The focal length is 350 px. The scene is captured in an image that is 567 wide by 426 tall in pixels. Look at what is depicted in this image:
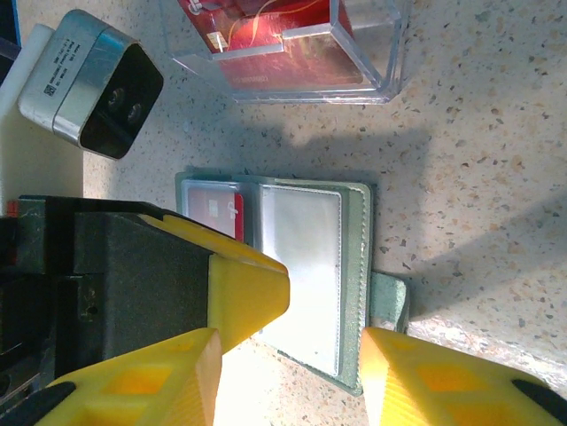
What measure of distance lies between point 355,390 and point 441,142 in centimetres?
12.8

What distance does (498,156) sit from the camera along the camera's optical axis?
12.1cm

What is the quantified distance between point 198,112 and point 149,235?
0.492ft

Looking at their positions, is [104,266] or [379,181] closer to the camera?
[104,266]

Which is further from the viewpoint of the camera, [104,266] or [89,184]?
[89,184]

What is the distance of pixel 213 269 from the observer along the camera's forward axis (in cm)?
11.0

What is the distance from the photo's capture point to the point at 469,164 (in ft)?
0.420

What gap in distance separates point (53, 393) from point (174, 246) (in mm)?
54

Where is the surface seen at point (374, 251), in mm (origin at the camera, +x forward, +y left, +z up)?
(160, -41, -16)

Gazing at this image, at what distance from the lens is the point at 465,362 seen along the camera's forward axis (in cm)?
6.9

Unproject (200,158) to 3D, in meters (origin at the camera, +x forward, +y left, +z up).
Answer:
(0.243, 0.059, 0.041)

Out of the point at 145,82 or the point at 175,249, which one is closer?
the point at 175,249

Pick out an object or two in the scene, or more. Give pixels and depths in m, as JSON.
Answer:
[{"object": "red card", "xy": [217, 214], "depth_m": 0.217}]

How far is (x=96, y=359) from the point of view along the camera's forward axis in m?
0.112

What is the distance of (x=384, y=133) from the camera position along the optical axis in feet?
0.489

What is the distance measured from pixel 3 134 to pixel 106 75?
0.042 m

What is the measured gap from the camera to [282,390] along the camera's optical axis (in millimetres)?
216

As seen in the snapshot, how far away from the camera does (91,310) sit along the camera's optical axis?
11.2 centimetres
